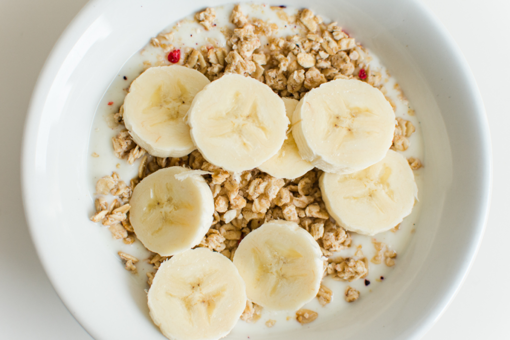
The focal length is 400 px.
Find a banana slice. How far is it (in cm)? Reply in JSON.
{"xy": [237, 123], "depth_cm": 12.8}
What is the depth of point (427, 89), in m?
0.14
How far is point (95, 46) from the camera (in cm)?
12.6
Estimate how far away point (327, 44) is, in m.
0.15
